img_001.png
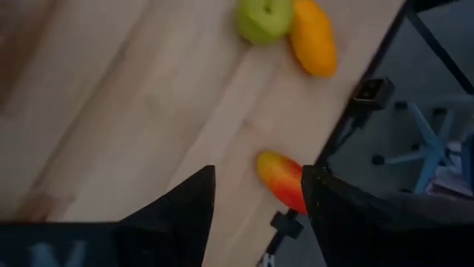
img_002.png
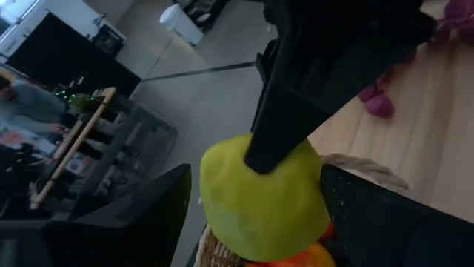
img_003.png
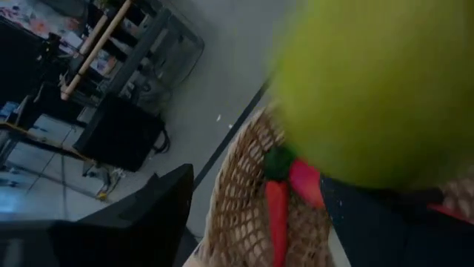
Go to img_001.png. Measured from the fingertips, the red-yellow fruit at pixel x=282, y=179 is 232mm away.
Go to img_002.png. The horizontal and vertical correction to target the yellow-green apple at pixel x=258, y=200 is 0mm left and 14mm down.
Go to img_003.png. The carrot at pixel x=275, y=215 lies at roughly 384mm from the camera.
